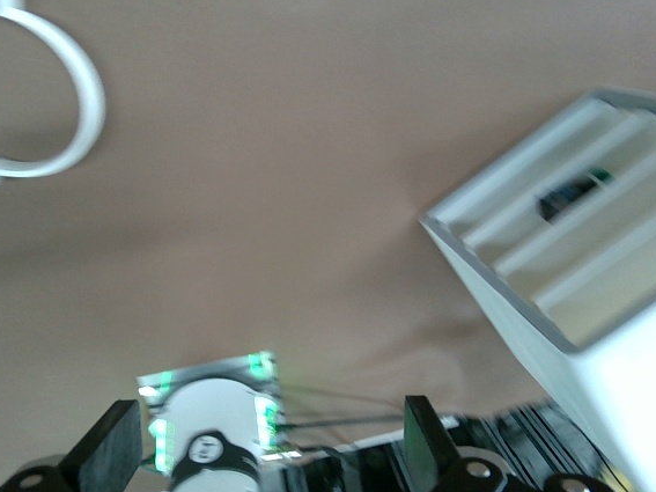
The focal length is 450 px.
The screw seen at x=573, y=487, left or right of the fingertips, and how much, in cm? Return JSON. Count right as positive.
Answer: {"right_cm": 6.8}
